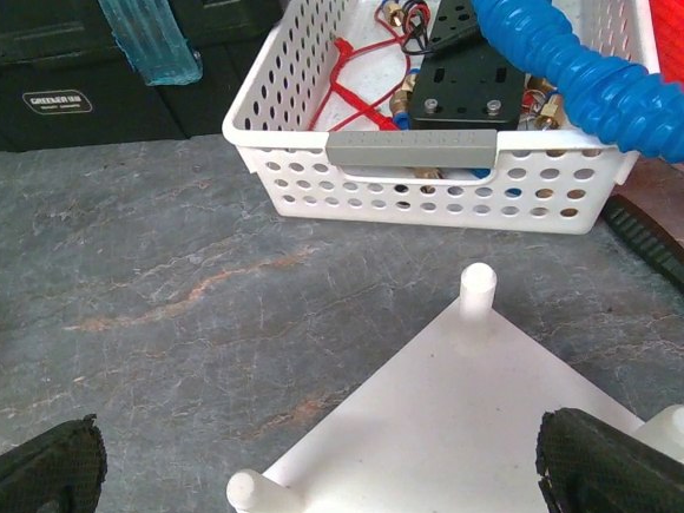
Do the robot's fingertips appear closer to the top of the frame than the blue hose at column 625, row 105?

No.

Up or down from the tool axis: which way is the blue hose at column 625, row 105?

Move the gripper up.

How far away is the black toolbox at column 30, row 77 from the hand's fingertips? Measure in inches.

About 14.8 inches straight-line.

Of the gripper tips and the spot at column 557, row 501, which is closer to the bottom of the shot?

The spot at column 557, row 501 is closer to the bottom edge than the gripper tips.

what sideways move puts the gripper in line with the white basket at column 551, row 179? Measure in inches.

Maybe 4.6 inches to the right.

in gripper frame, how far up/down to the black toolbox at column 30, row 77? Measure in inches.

Shift 2.2 inches up.

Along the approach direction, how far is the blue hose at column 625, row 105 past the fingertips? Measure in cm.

Roughly 10.8 centimeters ahead of the tips.

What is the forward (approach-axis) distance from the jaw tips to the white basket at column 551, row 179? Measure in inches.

Roughly 6.0 inches.

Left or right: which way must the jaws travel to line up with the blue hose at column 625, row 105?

Right, judging by the image.

